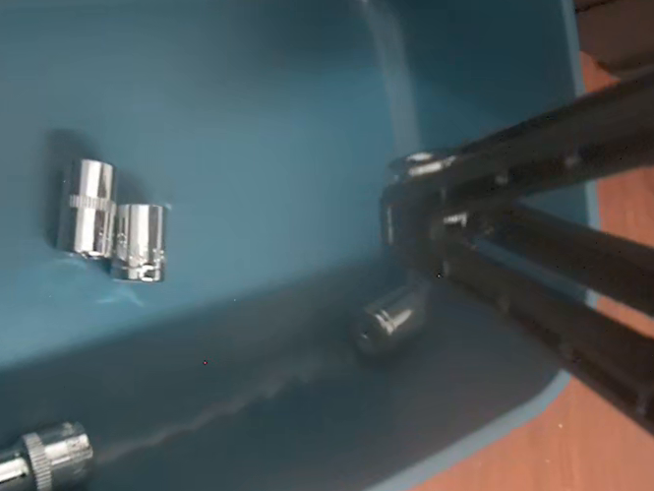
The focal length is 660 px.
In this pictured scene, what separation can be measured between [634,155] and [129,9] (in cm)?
14.3

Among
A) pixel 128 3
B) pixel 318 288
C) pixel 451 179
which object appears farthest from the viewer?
pixel 318 288

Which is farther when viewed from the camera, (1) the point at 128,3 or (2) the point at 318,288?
(2) the point at 318,288

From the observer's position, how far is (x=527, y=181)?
15.6 cm

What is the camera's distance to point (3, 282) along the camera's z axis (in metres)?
0.171

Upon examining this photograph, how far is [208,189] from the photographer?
216mm

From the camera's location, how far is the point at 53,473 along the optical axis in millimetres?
165

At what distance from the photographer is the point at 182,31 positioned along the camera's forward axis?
0.212 m

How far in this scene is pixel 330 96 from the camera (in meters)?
0.251

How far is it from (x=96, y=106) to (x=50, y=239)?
1.60 inches

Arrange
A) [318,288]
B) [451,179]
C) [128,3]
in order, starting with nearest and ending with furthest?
[451,179]
[128,3]
[318,288]

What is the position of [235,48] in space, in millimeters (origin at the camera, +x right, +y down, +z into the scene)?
(-33, -62, 225)

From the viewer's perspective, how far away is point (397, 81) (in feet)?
0.896

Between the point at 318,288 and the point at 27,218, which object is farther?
the point at 318,288

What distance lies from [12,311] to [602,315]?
0.145 meters

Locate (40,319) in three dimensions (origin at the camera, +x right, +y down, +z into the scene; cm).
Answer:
(-8.3, 2.0, 17.7)

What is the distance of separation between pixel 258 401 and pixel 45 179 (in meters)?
0.097

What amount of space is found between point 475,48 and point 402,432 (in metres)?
0.131

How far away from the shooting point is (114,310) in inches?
7.58

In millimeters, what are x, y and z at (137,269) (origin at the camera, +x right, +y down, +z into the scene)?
(-57, 7, 187)

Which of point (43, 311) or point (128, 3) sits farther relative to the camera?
point (128, 3)

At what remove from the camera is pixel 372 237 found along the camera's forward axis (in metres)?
0.262

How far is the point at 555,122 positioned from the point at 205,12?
12.1 centimetres
